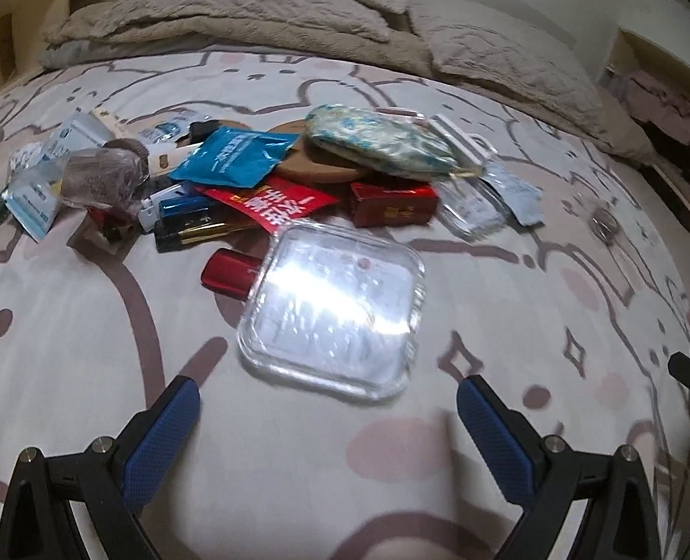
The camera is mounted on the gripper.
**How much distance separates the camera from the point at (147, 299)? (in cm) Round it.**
13

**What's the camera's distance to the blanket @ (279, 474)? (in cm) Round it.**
10

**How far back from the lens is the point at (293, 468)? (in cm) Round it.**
10

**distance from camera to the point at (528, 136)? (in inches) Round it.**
18

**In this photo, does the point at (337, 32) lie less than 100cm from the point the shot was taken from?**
Yes

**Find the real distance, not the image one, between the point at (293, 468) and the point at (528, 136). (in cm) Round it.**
61

